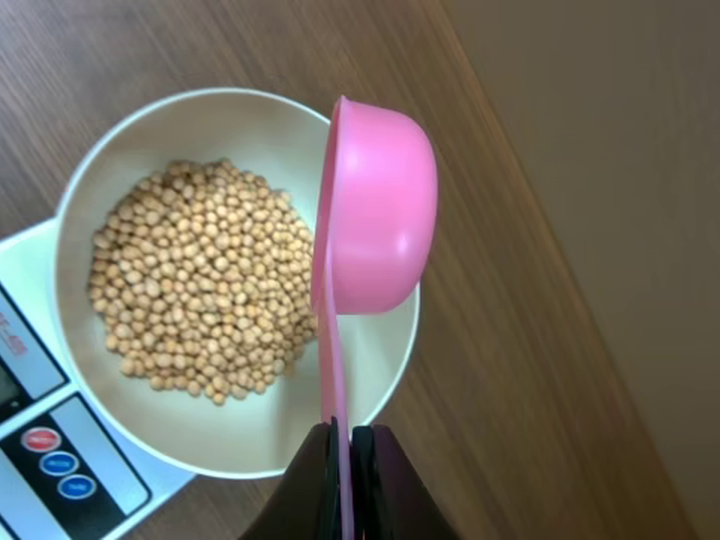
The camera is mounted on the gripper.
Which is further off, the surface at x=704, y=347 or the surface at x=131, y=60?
The surface at x=704, y=347
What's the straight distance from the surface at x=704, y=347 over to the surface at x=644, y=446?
15.4 cm
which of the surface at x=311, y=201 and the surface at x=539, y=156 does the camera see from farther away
The surface at x=539, y=156
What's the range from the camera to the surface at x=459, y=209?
43.0 cm
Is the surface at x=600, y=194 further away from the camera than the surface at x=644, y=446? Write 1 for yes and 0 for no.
0
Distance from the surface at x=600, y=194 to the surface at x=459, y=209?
13.6 cm
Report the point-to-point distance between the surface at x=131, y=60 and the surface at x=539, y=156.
36.2 cm
